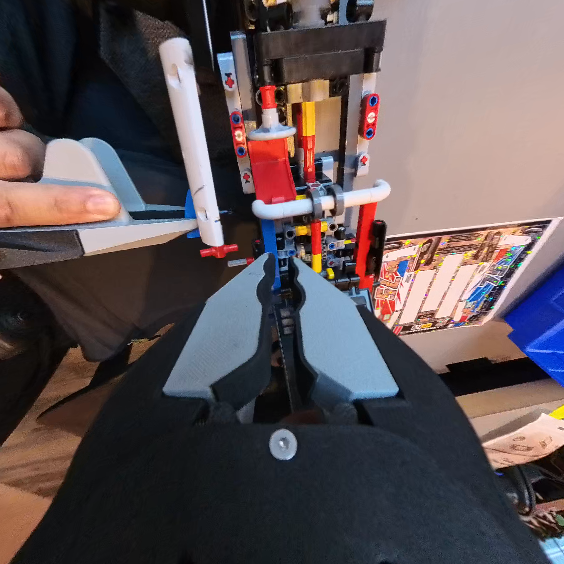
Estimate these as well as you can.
the surface at x=268, y=369 or the surface at x=477, y=314 farther away: surface at x=477, y=314
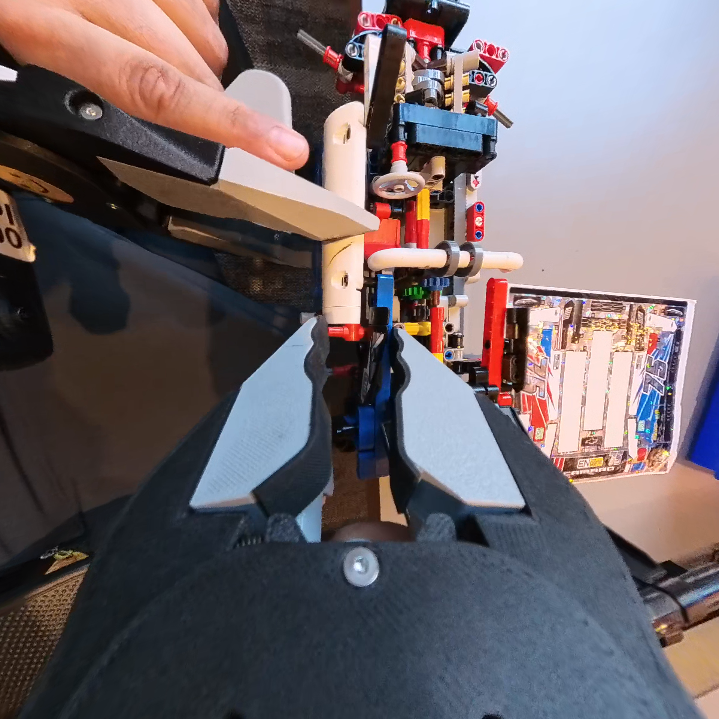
the surface at x=97, y=455 or the surface at x=130, y=172 farther away: surface at x=97, y=455
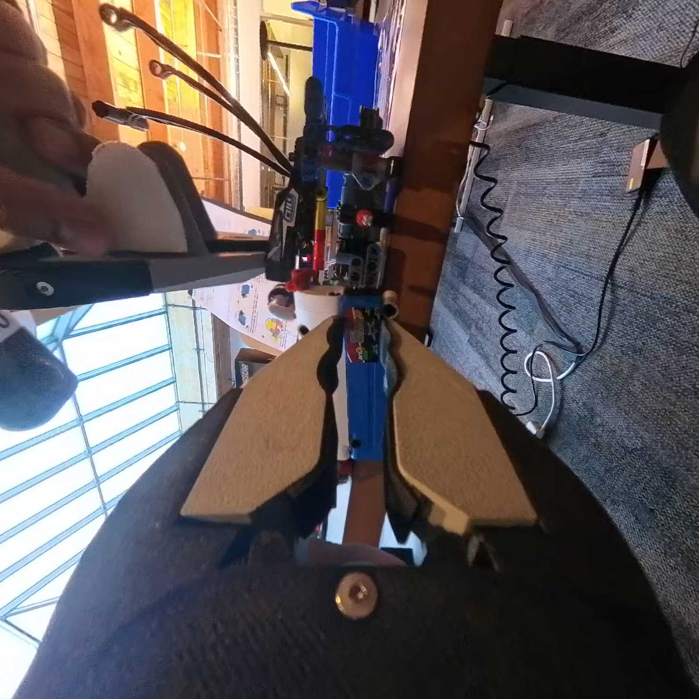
the surface at x=419, y=404 or the surface at x=96, y=300 farther away: surface at x=96, y=300
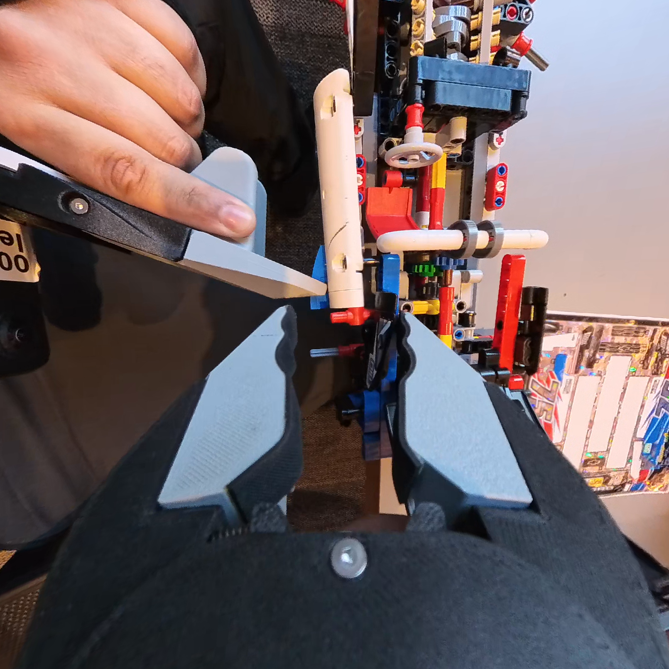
the surface at x=608, y=91 or the surface at x=223, y=321 farther away: surface at x=223, y=321
